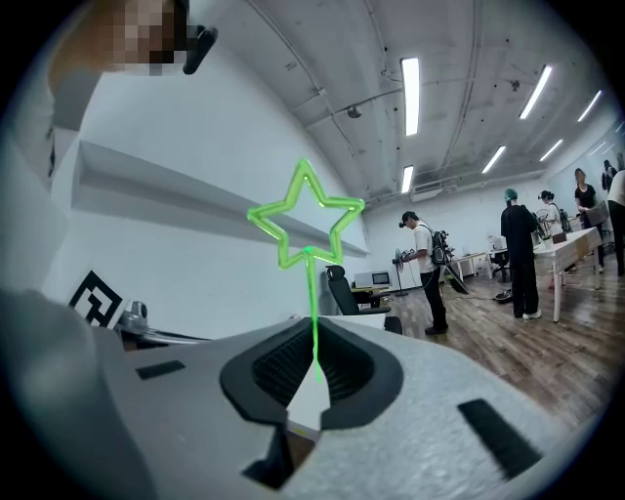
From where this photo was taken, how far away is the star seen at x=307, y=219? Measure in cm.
121.4

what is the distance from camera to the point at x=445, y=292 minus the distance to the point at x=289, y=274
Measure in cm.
175.5

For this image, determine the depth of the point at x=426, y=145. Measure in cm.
249.2

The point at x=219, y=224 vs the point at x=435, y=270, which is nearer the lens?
point at x=219, y=224

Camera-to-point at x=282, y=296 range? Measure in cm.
97.4

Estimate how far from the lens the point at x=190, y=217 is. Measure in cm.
55.1

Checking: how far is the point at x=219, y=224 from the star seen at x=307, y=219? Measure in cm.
69.5

